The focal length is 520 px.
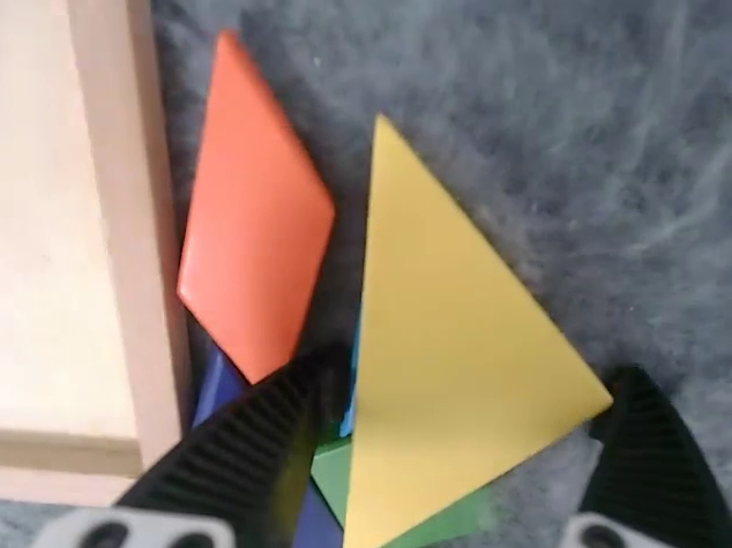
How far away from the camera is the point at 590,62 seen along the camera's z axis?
9.1 centimetres

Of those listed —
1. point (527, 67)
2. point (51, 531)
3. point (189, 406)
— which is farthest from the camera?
point (189, 406)

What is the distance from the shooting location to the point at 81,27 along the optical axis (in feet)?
0.274

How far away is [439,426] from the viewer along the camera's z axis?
0.336ft

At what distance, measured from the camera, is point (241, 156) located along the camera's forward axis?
0.090m

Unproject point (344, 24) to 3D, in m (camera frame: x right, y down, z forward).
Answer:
(-0.004, -0.043, 0.091)

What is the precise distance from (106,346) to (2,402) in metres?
0.031

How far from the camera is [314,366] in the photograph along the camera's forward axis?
108 mm

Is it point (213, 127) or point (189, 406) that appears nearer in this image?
point (213, 127)

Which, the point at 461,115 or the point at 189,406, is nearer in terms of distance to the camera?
the point at 461,115

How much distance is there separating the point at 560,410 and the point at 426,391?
26 millimetres

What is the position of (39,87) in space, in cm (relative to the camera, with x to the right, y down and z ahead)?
(-6.0, -3.5, 9.7)

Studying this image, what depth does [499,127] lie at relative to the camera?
95mm

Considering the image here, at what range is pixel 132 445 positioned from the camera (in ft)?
0.407

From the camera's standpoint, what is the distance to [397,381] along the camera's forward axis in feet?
0.327

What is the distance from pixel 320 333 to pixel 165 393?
34 mm

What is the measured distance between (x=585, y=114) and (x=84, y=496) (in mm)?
135

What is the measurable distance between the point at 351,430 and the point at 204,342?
0.037m

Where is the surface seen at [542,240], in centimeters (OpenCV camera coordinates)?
(3.5, -0.7, 10.3)

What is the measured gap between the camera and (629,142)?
0.311 ft

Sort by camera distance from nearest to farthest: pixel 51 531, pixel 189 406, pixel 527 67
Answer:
pixel 51 531, pixel 527 67, pixel 189 406

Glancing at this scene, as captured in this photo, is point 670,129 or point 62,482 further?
point 62,482
